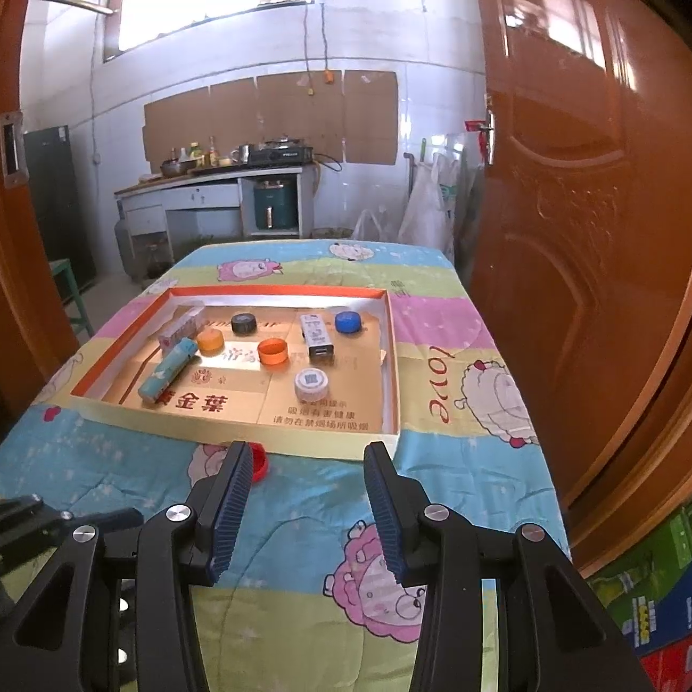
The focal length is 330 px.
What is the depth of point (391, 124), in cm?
159.3
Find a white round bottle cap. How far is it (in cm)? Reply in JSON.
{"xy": [312, 382], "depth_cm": 28.2}
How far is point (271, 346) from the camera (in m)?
0.33
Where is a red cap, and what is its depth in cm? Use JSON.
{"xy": [262, 455], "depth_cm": 22.9}
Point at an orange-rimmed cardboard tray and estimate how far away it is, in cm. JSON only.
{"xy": [226, 397], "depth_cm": 29.1}
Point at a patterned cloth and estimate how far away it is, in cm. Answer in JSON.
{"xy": [309, 609], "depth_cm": 15.0}
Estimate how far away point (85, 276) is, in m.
2.31
